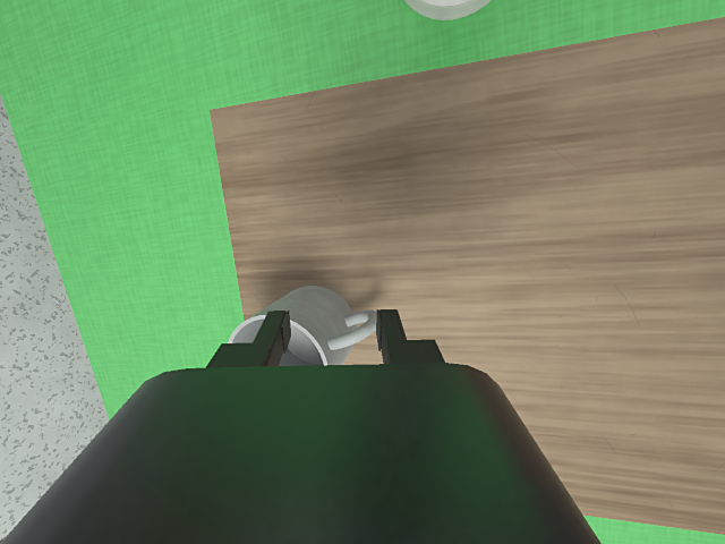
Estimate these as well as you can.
**hey which is further back, the mug located at (x=317, y=323) or the surface at (x=95, y=347)**
The surface at (x=95, y=347) is further away.

**Say the depth of the surface at (x=526, y=41).**
220 millimeters, roughly.

**How far away does the surface at (x=527, y=37) sit from the point where this was shot?**
About 219 millimeters from the camera.

**what is distance of the surface at (x=400, y=24) to the camera**
I'd say 235 millimeters.

**From the camera's point of view, is the surface at (x=621, y=163) or the surface at (x=212, y=151) farther away?**
The surface at (x=212, y=151) sits farther back.

**Depth estimate for the surface at (x=423, y=240), please.**
Maybe 266 millimeters.

**Roughly how far is the mug located at (x=317, y=323) from the surface at (x=527, y=37) in the actual scene?**
Around 255 millimeters, point to point.

